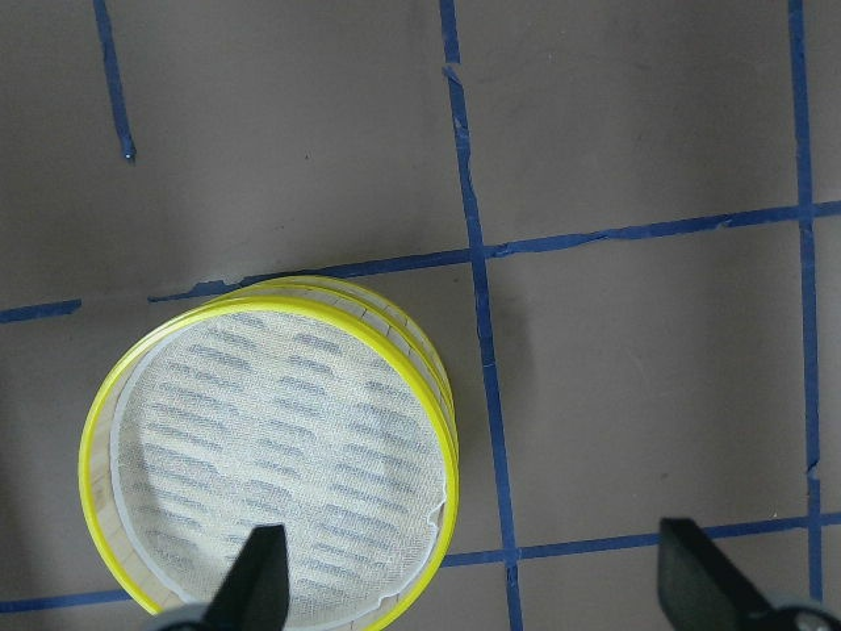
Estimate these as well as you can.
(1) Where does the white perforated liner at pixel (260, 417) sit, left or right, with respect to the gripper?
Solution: I'm going with left.
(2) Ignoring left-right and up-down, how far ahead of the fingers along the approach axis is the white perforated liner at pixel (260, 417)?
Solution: Approx. 21.9 centimetres.
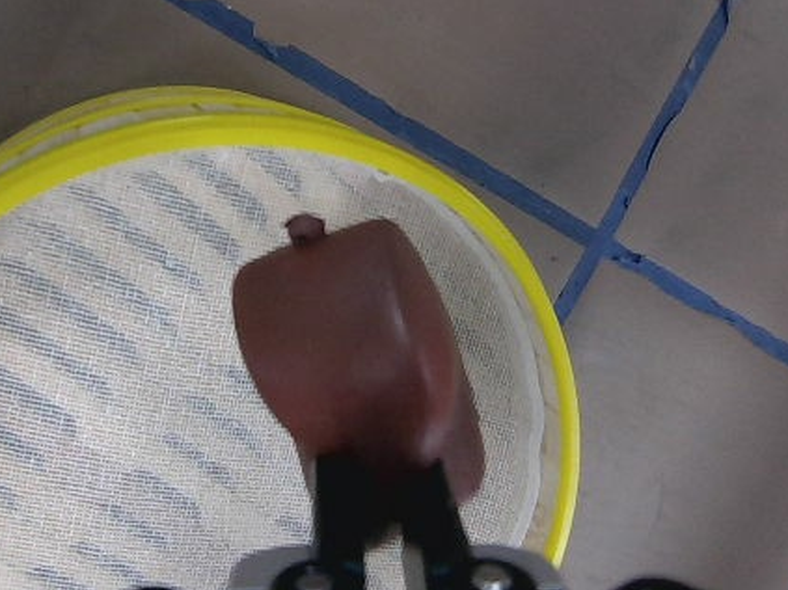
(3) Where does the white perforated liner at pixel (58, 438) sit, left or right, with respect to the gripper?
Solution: I'm going with left.
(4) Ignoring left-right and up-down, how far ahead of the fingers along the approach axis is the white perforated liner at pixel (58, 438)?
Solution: Approx. 9.6 centimetres.
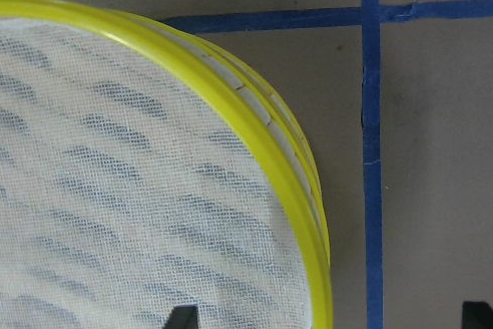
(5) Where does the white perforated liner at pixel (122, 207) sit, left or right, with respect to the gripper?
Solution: I'm going with left.
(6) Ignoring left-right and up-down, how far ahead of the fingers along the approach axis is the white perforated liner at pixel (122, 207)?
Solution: Approx. 3.6 centimetres.
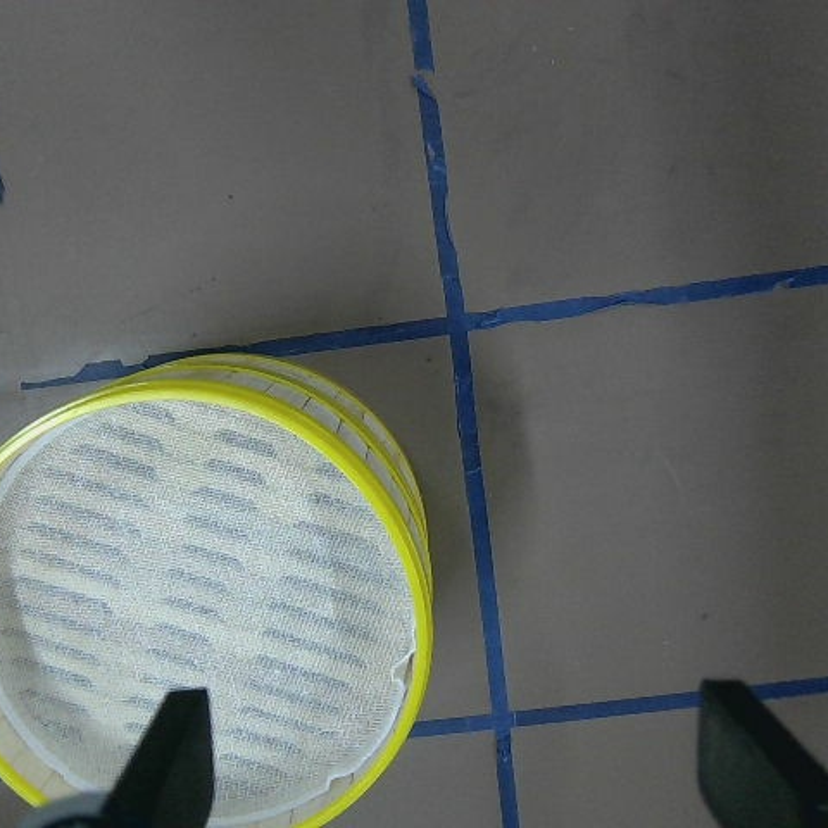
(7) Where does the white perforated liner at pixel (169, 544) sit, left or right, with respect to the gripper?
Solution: I'm going with left.
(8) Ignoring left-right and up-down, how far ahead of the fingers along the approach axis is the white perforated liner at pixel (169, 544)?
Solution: Approx. 21.7 centimetres.
